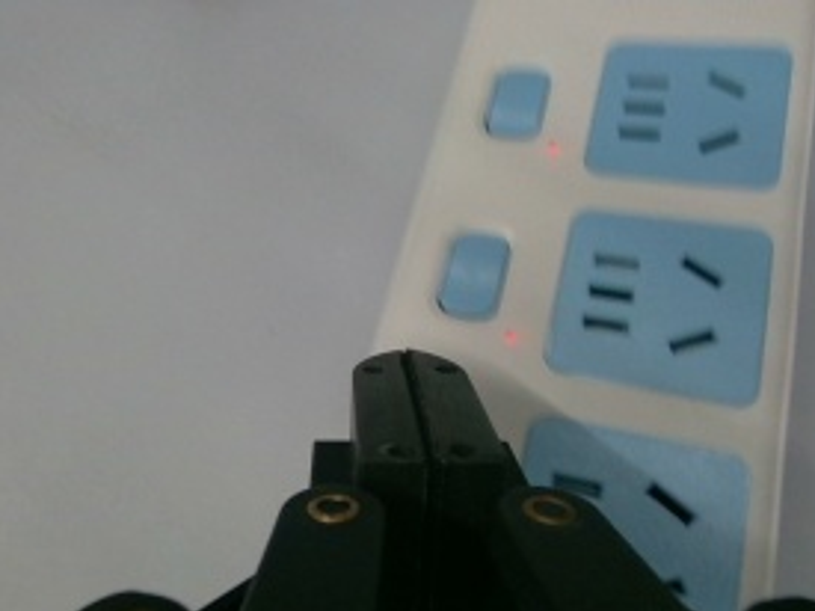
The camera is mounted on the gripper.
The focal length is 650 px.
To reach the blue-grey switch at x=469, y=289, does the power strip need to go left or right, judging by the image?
left
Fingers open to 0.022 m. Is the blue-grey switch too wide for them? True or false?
false
